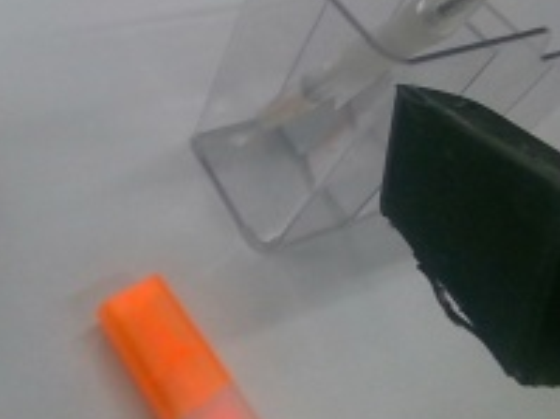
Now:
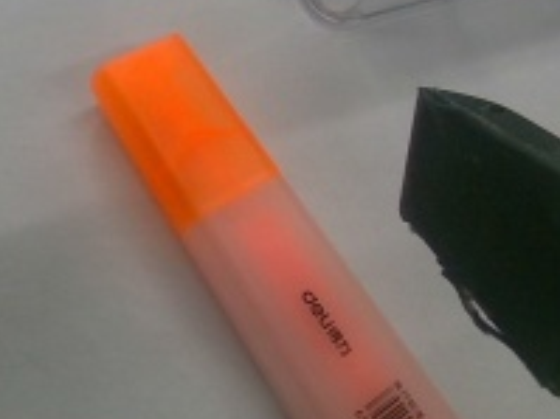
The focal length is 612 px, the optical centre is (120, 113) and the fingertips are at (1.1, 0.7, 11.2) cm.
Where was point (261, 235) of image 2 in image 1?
out of view
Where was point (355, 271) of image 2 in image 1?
out of view
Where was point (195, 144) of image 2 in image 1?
[173, 360]
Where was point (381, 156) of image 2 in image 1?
[300, 355]
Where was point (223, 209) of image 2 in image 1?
[195, 410]
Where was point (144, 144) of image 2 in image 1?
[137, 359]
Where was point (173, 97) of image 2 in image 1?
[156, 324]
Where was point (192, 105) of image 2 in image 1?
[170, 330]
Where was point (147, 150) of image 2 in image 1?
[139, 364]
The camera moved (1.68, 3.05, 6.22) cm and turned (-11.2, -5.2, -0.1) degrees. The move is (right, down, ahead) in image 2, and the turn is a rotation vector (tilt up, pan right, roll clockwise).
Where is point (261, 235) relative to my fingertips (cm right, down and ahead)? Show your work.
Match in image 1: out of view, so can't triangulate
Depth by eye ~ 11.6 cm
Right of the camera = (x - centre x) * depth / focal length = (261 - 120) * 11.6 / 612 = 2.7 cm
Down from the camera = (y - centre y) * depth / focal length = (235 - 113) * 11.6 / 612 = 2.3 cm
From the fingertips = (right, down, depth) - fingertips = (2.7, 2.3, 11.6) - (1.1, 0.7, 11.2) = (1.6, 1.6, 0.4) cm
Between the fingers? maybe
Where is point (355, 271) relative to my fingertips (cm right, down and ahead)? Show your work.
Match in image 1: out of view, so can't triangulate
Depth by eye ~ 12.9 cm
Right of the camera = (x - centre x) * depth / focal length = (355 - 120) * 12.9 / 612 = 5.0 cm
Down from the camera = (y - centre y) * depth / focal length = (271 - 113) * 12.9 / 612 = 3.3 cm
From the fingertips = (right, down, depth) - fingertips = (5.0, 3.3, 12.9) - (1.1, 0.7, 11.2) = (3.9, 2.6, 1.7) cm
Between the fingers? no
